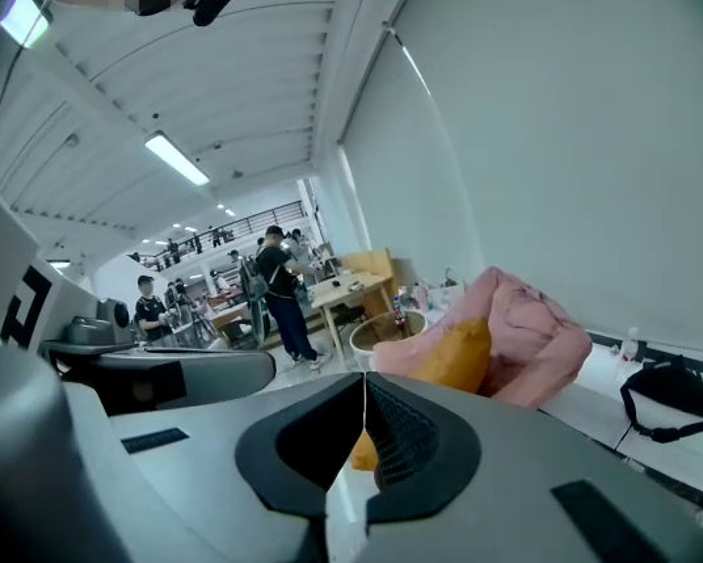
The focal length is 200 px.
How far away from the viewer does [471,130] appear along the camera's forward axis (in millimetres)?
751

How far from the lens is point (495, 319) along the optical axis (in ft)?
1.906

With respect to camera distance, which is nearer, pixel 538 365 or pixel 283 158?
pixel 538 365

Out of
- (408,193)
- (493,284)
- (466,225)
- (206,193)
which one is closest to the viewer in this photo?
(493,284)

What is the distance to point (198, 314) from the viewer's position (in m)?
3.643

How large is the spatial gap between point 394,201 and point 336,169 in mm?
1211

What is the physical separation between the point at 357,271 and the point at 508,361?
2.484 meters

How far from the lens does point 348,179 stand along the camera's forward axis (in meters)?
2.478

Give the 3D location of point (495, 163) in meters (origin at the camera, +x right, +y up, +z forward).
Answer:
(0.678, 0.569, 0.718)

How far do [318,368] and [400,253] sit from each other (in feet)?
4.958

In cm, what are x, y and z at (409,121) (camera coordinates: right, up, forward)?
(39.0, 113.1, 112.2)

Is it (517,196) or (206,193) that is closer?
(517,196)

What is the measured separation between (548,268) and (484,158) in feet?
2.032

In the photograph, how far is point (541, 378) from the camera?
0.797ft

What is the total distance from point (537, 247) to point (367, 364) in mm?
1262

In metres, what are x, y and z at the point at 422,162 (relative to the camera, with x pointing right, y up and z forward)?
(0.485, 0.834, 1.191)

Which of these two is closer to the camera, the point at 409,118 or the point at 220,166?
the point at 409,118

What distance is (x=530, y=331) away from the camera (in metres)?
0.365

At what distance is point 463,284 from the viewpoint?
1.306m

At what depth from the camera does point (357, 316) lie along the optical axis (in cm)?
212.0

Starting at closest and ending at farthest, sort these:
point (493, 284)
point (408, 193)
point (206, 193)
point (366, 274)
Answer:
point (493, 284) → point (408, 193) → point (366, 274) → point (206, 193)

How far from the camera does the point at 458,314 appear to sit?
2.549 ft

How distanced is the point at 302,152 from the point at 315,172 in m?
0.426
